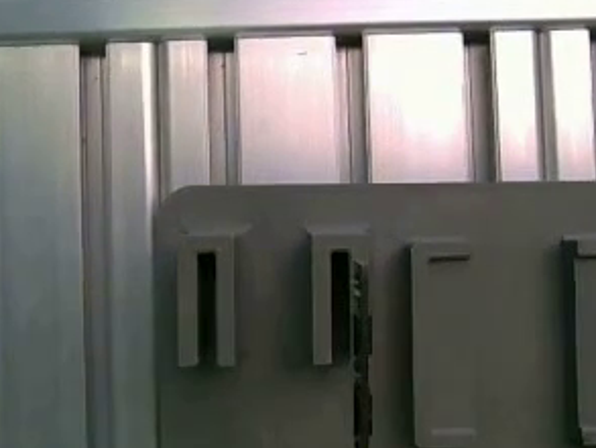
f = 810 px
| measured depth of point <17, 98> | 247 mm. |
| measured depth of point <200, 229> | 240 mm. |
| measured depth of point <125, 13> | 247 mm. |
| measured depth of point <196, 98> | 248 mm. |
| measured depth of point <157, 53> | 250 mm. |
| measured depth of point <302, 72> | 248 mm. |
